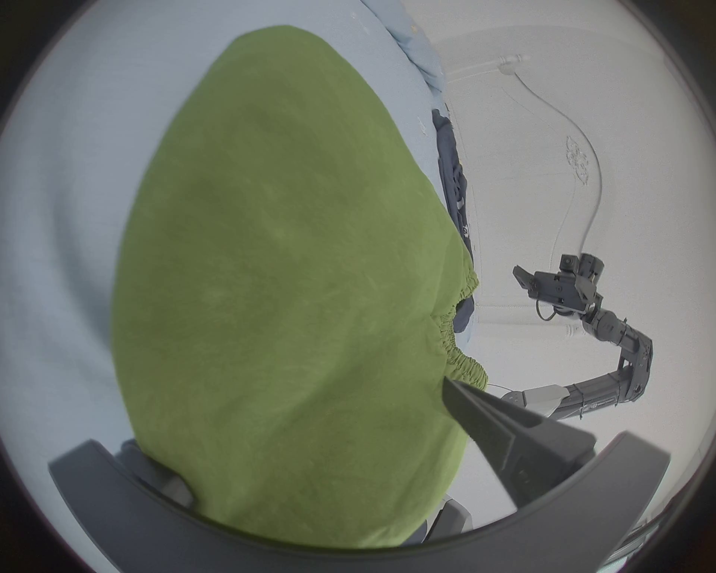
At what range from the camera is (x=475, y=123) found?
2.155 feet

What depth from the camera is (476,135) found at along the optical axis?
666mm

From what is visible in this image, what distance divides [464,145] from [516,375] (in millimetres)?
1062

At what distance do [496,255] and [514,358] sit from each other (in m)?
0.442

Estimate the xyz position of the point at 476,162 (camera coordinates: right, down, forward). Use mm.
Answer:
(538, -561, 691)

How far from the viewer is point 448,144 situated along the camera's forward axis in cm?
43.7

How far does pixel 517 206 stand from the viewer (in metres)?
0.612

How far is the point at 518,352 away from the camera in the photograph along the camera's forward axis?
633 mm

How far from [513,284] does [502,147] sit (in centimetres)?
60.4

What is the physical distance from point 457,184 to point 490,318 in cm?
55.3

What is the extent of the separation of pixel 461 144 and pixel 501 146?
18.9 centimetres

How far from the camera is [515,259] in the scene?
638 mm

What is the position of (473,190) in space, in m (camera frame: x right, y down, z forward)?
(0.514, -0.426, 0.720)

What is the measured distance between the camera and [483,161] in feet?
2.196

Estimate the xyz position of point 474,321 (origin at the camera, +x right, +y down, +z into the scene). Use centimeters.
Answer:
(50.9, 15.1, 75.2)

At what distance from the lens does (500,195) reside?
0.650m

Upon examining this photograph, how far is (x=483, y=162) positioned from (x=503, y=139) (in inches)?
6.14

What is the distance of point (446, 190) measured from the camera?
39.6cm
